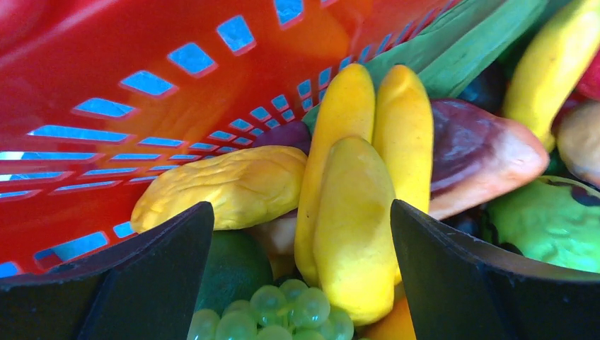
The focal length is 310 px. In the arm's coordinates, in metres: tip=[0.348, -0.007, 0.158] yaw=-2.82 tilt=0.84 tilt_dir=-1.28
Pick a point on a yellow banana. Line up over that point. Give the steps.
Yellow banana: at (561, 49)
Where the gripper would land: (299, 202)
Error right in the picture ≈ 0.160 m
Error up in the picture ≈ 0.088 m
Picture right, in the arm's axes = (cos(yaw), sin(yaw)) = (cos(-2.82), sin(-2.82)) = (-0.949, -0.316)
Picture up, in the arm's axes = (-sin(yaw), cos(yaw)) = (0.316, -0.949)
Move = error right * picture right + error up * picture up = 0.160 * (-0.949, -0.316) + 0.088 * (0.316, -0.949) = (-0.124, -0.134) m
New position = tip + move = (0.348, -0.007) + (-0.124, -0.134) = (0.224, -0.141) m
Length of the move = sqrt((-0.124)^2 + (-0.134)^2) = 0.183 m
Lined up to begin with (within 0.02 m)? 0.183 >= 0.02, so no
